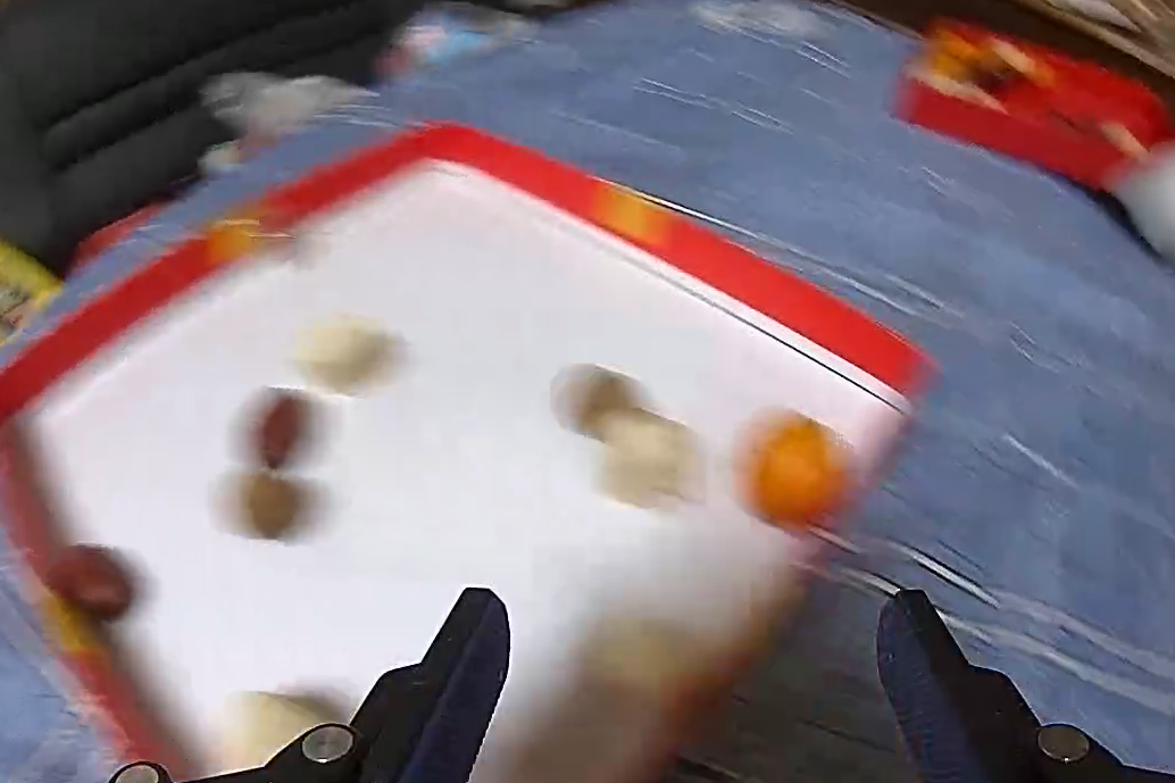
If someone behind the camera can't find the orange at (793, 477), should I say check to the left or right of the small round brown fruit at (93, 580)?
Right.
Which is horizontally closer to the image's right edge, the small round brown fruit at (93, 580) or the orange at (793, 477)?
The orange.
